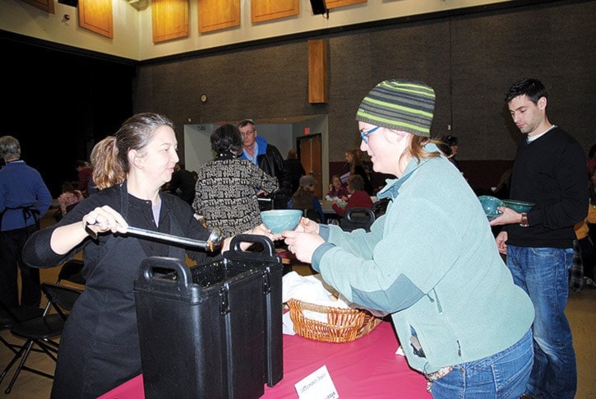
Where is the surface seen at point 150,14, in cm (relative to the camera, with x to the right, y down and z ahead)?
(-376, -473, 1118)

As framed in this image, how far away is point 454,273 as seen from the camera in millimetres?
1007

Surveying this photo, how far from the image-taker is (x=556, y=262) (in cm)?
209

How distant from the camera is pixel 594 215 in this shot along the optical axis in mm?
4441

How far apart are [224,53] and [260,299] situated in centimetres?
1006

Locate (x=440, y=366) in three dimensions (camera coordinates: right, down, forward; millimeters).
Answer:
(331, 389, 1019)

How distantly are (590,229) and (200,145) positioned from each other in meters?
8.94

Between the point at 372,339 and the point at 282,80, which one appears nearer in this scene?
the point at 372,339

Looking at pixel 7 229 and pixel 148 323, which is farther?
pixel 7 229

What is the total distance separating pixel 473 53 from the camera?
25.6 ft

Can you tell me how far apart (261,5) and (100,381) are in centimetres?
943

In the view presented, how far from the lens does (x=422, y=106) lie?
1072mm

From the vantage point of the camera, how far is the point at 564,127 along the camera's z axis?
286 inches

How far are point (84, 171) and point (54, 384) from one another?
6.98 metres

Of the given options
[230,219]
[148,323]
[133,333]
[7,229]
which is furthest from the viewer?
[7,229]

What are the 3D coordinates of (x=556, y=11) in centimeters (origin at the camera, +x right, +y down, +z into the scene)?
(425, -307, 718)

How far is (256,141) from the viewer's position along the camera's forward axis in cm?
429

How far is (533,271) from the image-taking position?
2.13 metres

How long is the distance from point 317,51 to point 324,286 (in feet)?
26.4

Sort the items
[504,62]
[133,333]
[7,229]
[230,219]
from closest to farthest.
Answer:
[133,333] → [230,219] → [7,229] → [504,62]

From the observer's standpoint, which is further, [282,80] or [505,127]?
[282,80]

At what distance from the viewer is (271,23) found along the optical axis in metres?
9.55

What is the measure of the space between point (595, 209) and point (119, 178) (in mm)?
4620
